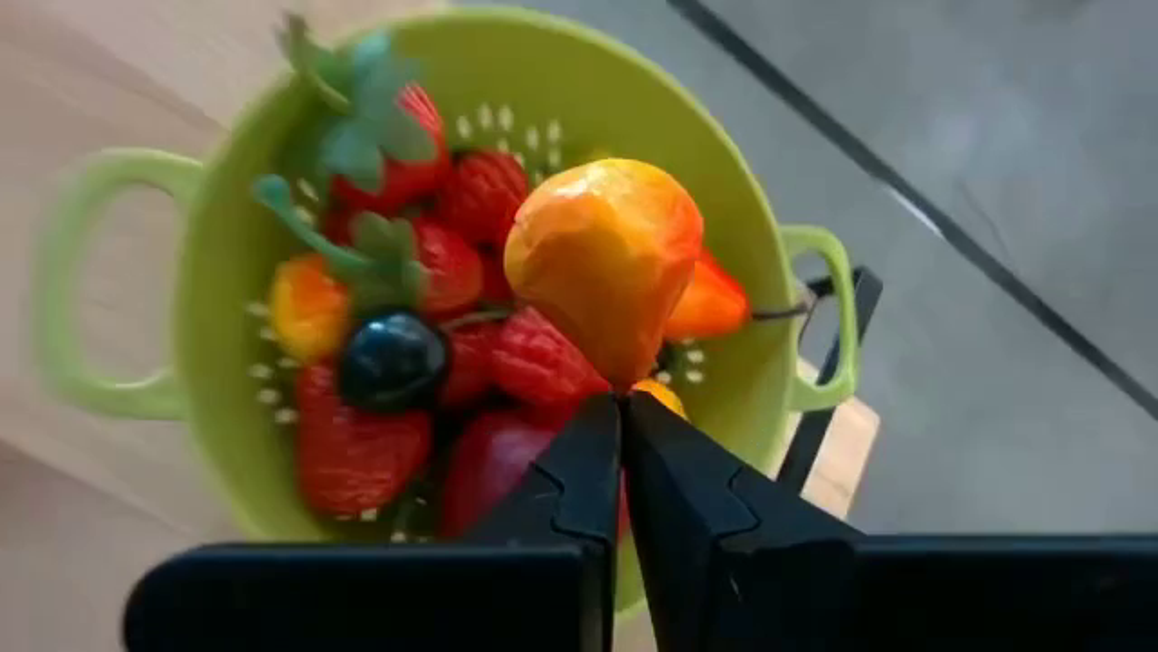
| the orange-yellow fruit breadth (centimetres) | 2.9 |
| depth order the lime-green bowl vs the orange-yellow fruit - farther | lime-green bowl |
